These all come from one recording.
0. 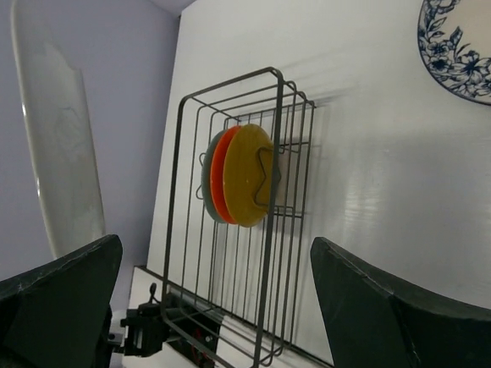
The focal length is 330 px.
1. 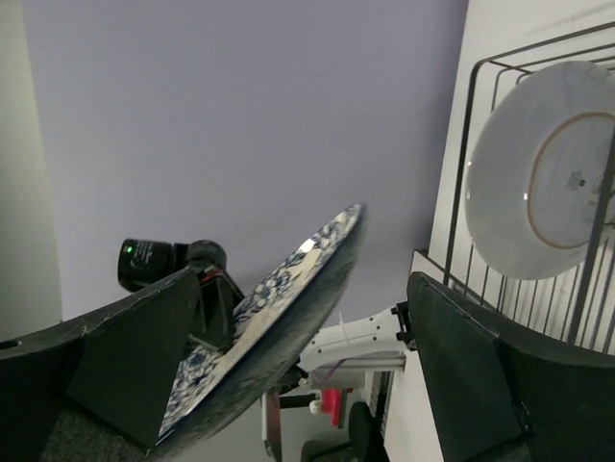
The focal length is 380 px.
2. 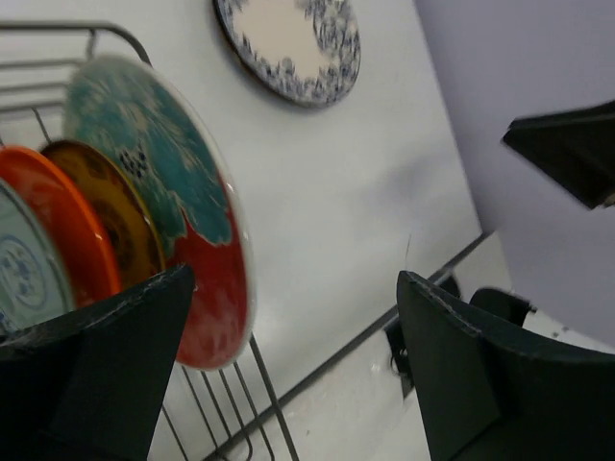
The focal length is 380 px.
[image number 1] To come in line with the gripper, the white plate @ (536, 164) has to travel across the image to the left.
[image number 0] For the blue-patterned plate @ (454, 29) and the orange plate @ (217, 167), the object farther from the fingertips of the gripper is the blue-patterned plate.
